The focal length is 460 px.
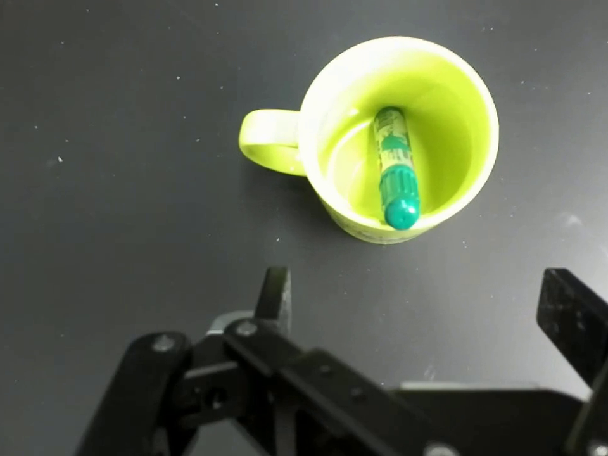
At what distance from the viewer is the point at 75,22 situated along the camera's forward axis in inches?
13.02

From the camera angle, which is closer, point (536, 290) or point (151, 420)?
point (151, 420)

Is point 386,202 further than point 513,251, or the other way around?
point 513,251

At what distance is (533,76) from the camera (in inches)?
11.35

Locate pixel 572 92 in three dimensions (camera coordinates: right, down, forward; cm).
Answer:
(17.0, -8.5, 28.4)

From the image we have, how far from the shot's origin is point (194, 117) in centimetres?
31.4

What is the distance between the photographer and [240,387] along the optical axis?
11.5 cm

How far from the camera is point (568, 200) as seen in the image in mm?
279

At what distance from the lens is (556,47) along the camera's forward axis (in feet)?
0.94

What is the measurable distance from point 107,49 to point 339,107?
0.18m

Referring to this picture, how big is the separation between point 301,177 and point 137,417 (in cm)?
22.7

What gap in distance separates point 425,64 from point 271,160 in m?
0.09

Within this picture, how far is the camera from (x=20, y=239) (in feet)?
1.05

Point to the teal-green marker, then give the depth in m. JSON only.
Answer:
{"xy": [396, 158], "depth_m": 0.212}

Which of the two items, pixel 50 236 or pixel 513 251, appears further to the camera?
pixel 50 236

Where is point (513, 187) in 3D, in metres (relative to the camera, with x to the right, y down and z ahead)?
(0.131, -0.026, 0.284)

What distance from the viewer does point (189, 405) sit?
0.365ft

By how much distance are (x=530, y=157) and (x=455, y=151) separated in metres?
0.08
